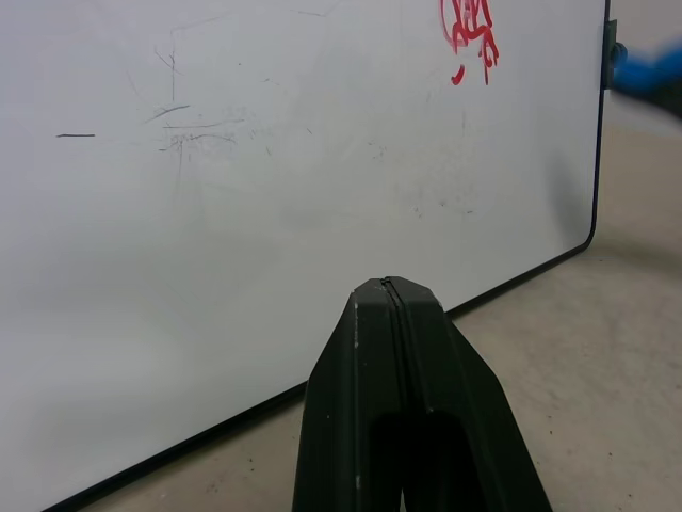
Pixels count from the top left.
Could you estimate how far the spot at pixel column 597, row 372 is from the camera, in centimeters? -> 17.2 centimeters.
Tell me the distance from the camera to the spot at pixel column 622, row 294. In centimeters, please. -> 22.1 centimeters.
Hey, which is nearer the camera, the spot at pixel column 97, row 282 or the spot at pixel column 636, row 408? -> The spot at pixel column 97, row 282.
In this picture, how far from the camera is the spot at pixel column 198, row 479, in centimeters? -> 12.4 centimeters.
